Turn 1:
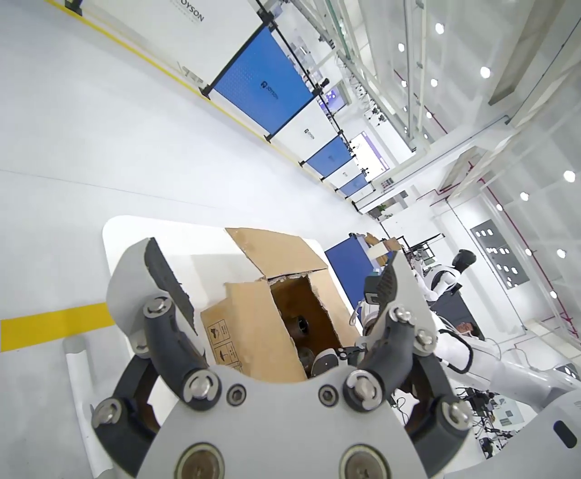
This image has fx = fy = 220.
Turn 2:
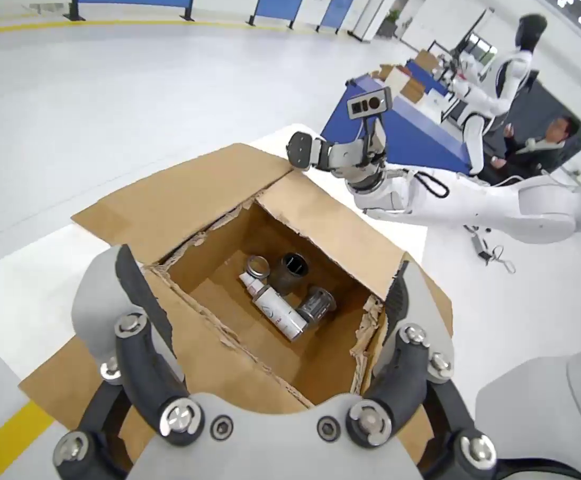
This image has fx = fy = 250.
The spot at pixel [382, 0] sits 6.02 meters from the camera.
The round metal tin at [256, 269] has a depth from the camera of 0.45 meters.
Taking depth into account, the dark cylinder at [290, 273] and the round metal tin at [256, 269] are 0.08 meters apart.
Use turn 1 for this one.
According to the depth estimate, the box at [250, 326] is 0.32 meters from the camera.
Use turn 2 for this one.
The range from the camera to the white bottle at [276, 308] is 0.40 meters.
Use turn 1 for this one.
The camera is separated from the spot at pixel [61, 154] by 0.96 meters.
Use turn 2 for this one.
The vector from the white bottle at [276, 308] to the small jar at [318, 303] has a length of 0.08 meters.
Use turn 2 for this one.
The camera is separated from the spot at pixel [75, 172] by 1.15 meters.
